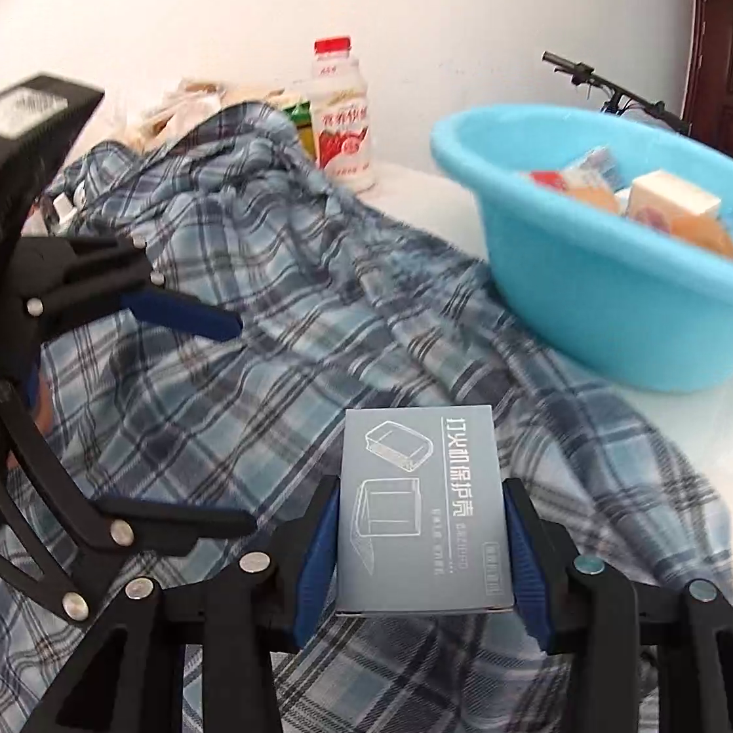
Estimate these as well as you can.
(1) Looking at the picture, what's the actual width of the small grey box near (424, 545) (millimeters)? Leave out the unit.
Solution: 45
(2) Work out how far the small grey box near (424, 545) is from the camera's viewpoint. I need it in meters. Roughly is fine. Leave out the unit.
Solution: 0.10
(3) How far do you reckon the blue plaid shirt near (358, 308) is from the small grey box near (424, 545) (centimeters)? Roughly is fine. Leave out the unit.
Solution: 21
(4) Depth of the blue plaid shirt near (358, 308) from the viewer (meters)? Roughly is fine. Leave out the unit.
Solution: 0.28
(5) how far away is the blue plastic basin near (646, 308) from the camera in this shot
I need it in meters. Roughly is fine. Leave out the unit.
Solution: 0.16
